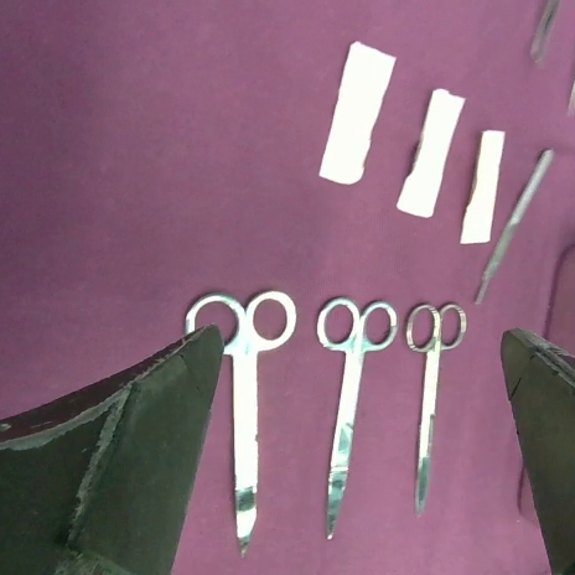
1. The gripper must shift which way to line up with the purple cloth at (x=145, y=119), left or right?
Left
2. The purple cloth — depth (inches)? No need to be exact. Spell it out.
Eight inches
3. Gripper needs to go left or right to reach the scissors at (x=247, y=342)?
Left
